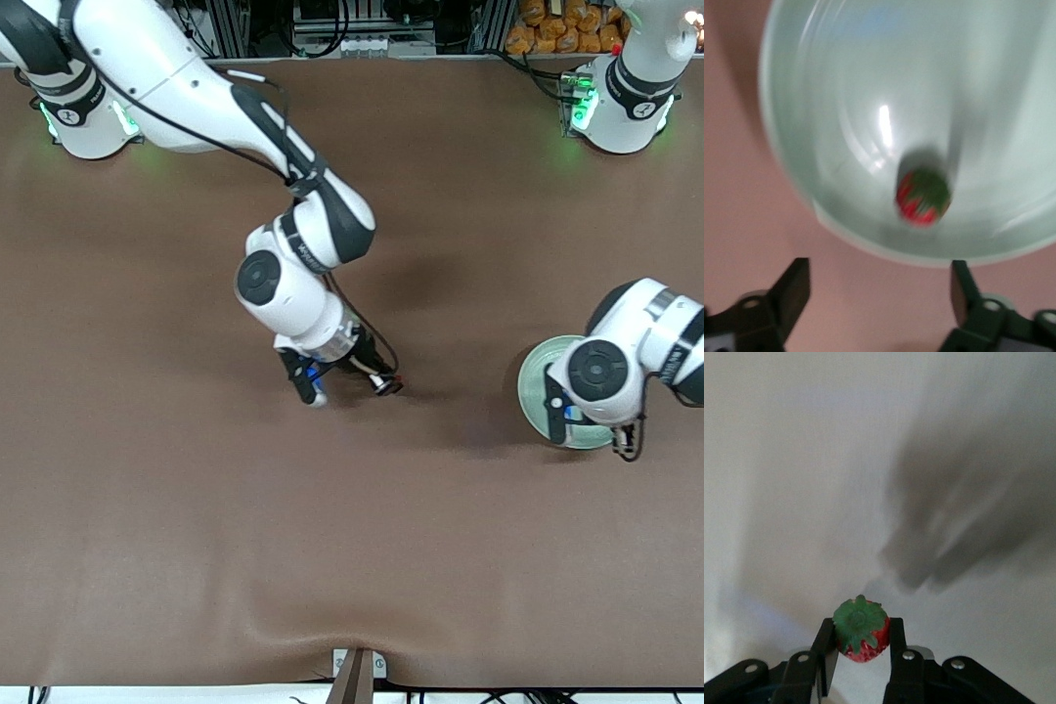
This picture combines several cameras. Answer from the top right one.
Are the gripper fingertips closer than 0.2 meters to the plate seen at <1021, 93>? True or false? true
